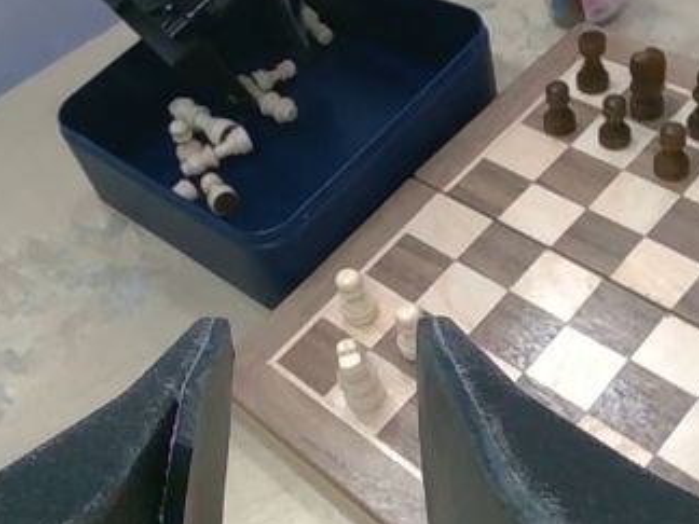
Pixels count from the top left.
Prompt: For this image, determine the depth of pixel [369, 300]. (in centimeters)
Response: 42.1 cm

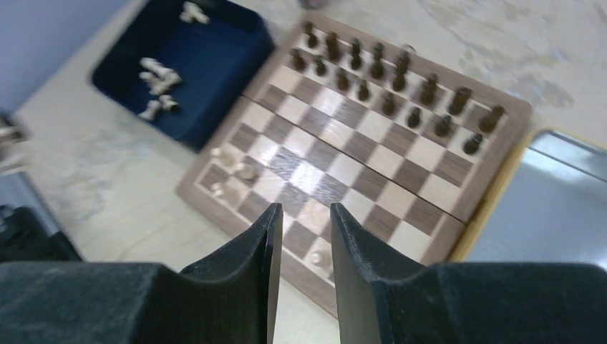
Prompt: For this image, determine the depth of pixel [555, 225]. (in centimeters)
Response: 30.2 cm

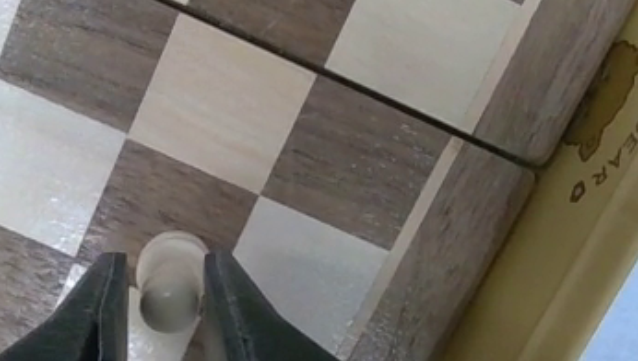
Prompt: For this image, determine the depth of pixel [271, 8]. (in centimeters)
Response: 16.3 cm

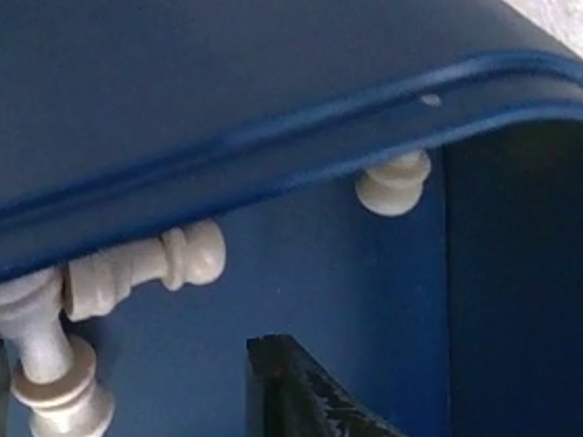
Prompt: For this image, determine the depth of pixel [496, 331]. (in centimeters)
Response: 16.5 cm

